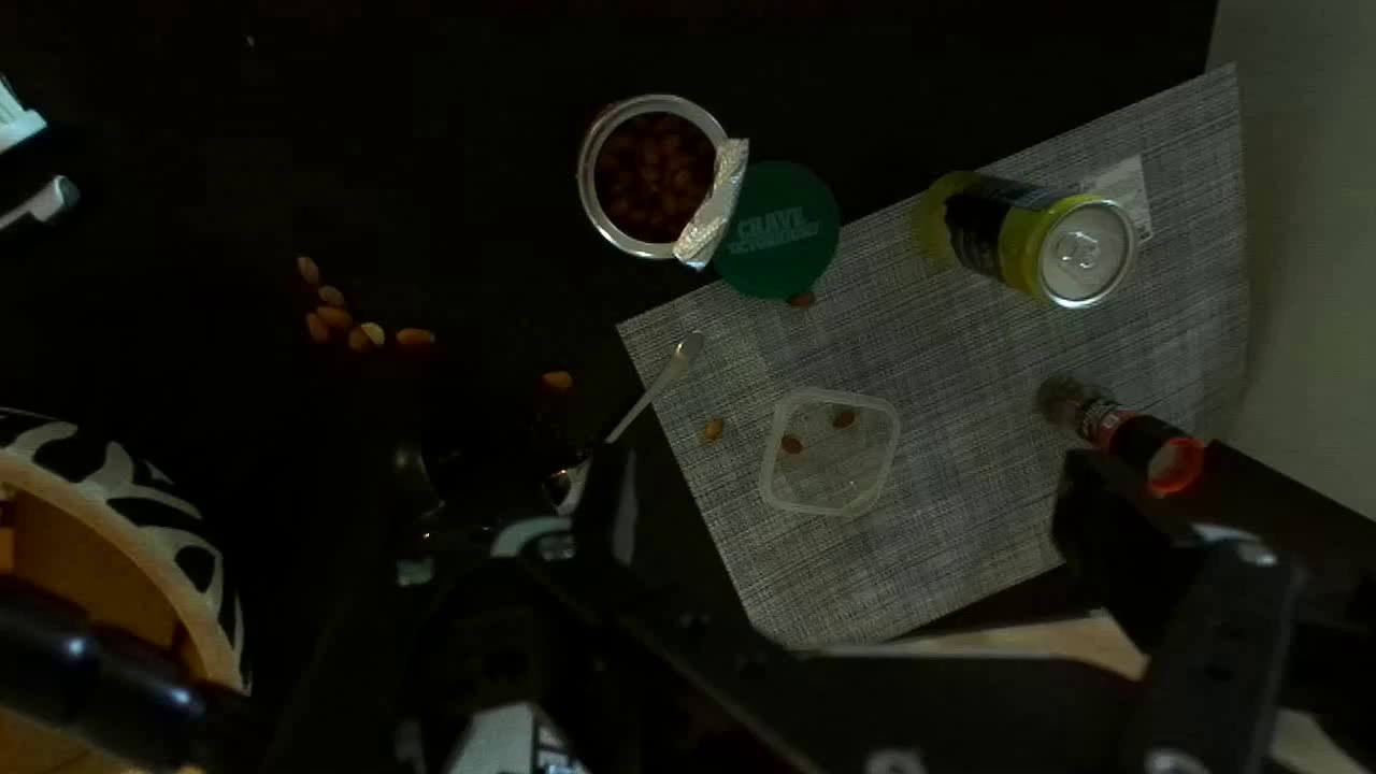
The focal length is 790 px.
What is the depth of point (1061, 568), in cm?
63.7
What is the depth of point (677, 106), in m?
0.420
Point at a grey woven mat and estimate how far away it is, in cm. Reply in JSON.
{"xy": [968, 441], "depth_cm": 58.1}
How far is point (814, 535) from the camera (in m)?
0.587
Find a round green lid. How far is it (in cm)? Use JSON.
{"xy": [779, 227], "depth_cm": 48.9}
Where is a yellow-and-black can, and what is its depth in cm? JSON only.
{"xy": [1016, 239], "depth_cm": 39.9}
